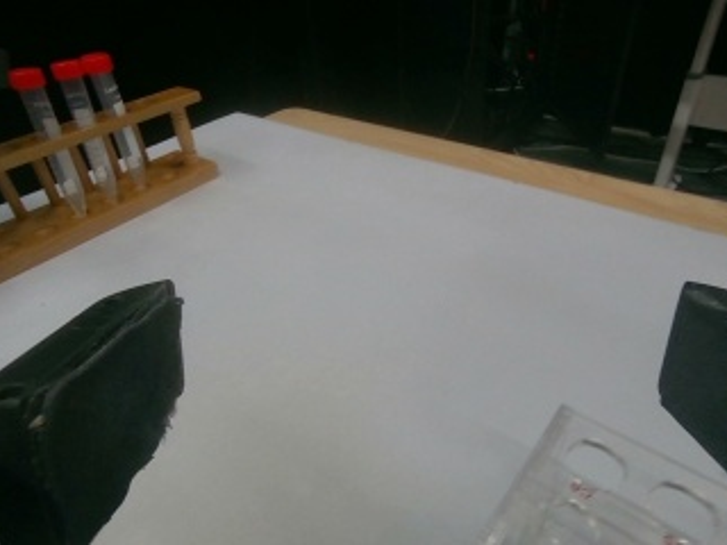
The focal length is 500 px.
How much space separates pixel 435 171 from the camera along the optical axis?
0.477m

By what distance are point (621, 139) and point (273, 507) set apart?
2.174 m

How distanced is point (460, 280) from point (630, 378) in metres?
0.120

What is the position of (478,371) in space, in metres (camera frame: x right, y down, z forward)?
(0.064, 0.055, 0.274)

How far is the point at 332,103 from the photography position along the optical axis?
1667 mm

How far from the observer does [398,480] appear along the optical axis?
225mm

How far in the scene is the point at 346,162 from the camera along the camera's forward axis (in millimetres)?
510

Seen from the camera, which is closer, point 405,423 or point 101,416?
point 101,416

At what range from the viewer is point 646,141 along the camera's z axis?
1.955 metres

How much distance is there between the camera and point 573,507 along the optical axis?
13.9cm

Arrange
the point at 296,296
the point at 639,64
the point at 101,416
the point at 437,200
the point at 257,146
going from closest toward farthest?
the point at 101,416 → the point at 296,296 → the point at 437,200 → the point at 257,146 → the point at 639,64

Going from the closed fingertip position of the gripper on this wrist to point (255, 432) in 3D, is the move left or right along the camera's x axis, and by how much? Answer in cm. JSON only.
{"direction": "left", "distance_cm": 6.5}

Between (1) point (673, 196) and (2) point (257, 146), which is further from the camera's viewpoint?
(2) point (257, 146)

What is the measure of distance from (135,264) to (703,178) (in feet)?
6.168

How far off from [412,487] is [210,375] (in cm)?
13.2

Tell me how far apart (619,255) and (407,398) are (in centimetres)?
19.8

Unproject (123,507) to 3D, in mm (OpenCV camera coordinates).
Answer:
(-108, 106, 223)

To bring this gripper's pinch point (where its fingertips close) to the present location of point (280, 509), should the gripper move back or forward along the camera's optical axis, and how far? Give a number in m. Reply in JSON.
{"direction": "forward", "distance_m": 0.106}

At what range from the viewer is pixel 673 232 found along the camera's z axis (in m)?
0.367

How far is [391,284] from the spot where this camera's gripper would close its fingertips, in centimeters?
22.9

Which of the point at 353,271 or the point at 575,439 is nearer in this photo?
the point at 575,439

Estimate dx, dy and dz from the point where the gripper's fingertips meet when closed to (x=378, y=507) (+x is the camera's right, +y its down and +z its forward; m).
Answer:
(-0.004, 0.096, 0.103)

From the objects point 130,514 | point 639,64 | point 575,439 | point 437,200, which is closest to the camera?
point 575,439

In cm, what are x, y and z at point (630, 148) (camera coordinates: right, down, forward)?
(105.0, -48.7, 191.9)

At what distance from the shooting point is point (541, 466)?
14.9cm

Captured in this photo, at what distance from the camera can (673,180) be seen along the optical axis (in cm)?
158.5

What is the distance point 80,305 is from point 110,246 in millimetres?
76
